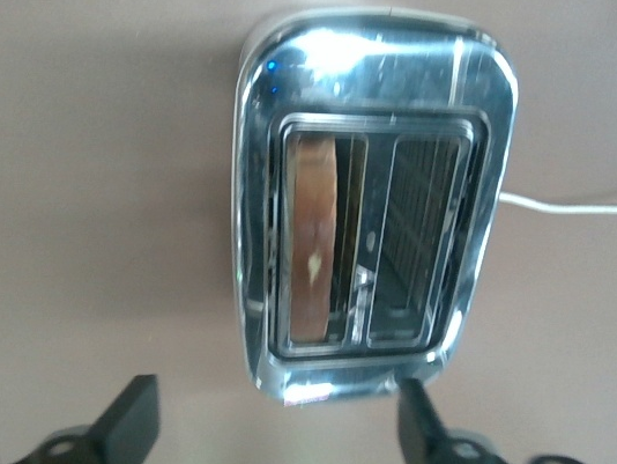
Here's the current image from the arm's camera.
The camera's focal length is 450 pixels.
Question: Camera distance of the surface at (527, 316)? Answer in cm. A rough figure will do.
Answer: 55 cm

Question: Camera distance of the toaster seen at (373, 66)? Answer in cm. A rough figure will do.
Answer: 22 cm

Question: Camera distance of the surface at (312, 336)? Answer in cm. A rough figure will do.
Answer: 25 cm

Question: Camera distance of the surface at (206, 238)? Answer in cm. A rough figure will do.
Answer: 44 cm

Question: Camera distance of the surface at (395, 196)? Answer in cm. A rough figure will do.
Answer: 33 cm

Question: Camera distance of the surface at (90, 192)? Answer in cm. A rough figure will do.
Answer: 41 cm

